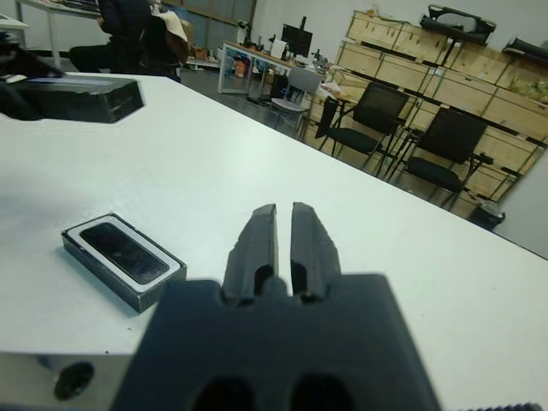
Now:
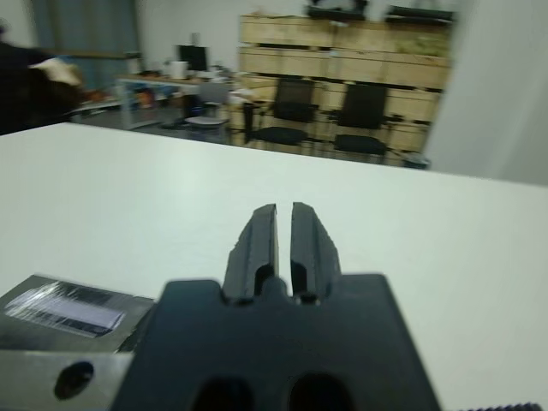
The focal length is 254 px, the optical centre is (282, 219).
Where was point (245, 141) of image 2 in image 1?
[316, 135]
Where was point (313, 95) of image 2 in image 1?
[402, 108]
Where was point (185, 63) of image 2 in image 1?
[287, 44]
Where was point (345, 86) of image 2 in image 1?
[439, 108]
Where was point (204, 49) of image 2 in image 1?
[310, 34]
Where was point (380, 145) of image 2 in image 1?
[456, 181]
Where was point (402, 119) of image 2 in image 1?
[491, 162]
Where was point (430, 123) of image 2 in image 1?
[520, 176]
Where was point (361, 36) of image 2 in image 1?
[475, 62]
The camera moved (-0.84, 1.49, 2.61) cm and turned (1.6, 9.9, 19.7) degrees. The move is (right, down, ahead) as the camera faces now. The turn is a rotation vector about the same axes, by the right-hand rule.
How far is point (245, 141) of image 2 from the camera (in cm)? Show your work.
Match in image 1: (316, 135)
Lens distortion: small
Without the rotation = (316, 135) rotated by (-1.6, -9.9, -19.7) degrees = (244, 144)
Shift in y = 144 − 141 = 3 px, too small to triangulate
Depth by eye ≈ 253.3 cm
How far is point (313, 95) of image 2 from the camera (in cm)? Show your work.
Match in image 1: (402, 108)
Lens distortion: small
Without the rotation = (402, 108) rotated by (-1.6, -9.9, -19.7) degrees = (312, 97)
Shift in y = 97 − 95 = 2 px, too small to triangulate
Depth by eye ≈ 260.9 cm
